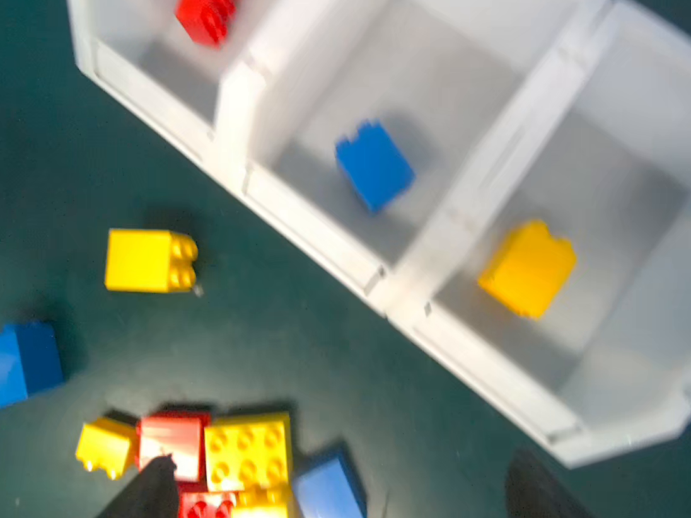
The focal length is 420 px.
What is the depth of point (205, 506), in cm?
25.7
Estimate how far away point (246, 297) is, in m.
0.284
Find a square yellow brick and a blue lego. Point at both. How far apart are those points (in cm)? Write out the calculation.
Square yellow brick: pixel (247, 443), depth ~ 25.7 cm
Blue lego: pixel (373, 162), depth ~ 25.2 cm
Gap across the image ~ 17.5 cm
Depth gap = 25.7 - 25.2 = 0.5 cm
Straight-line distance = sqrt(gap across the image**2 + depth gap**2) = sqrt(17.5**2 + 0.5**2) = 17.5 cm
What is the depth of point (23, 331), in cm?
26.7
